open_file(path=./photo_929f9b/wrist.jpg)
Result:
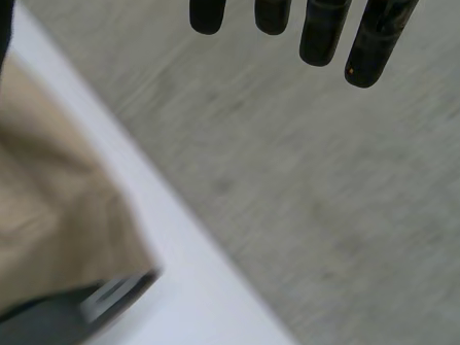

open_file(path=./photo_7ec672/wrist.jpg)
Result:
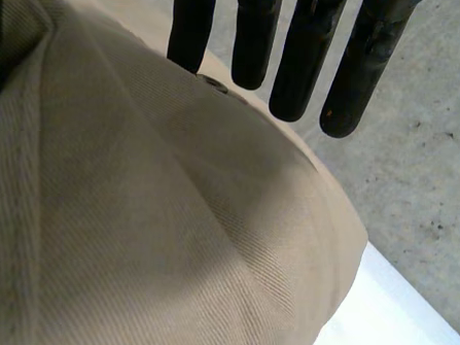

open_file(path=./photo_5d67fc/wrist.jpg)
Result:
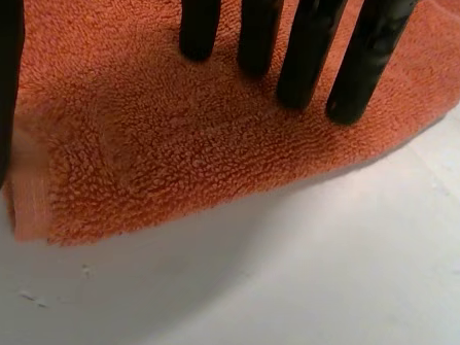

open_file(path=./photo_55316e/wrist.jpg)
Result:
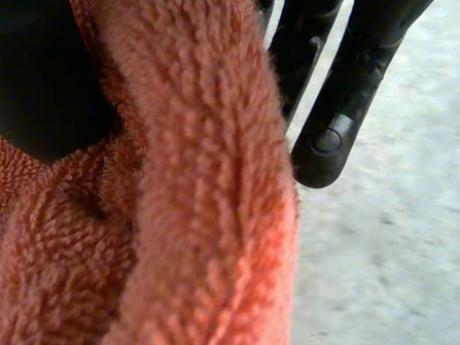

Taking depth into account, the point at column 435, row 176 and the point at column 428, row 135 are 0.06 m apart.
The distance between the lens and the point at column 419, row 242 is 0.53 m.
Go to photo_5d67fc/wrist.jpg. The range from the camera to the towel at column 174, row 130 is 0.14 m.
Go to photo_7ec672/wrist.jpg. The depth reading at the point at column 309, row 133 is 0.62 m.
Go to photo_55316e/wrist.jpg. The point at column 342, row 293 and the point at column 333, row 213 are 0.10 m apart.
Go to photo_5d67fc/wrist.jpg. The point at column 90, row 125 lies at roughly 0.13 m from the camera.
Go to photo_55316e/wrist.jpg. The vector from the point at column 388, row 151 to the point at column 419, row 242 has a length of 0.13 m.
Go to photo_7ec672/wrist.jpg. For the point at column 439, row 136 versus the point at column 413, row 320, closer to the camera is the point at column 413, row 320.
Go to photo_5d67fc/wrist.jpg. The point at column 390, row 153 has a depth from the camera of 0.22 m.
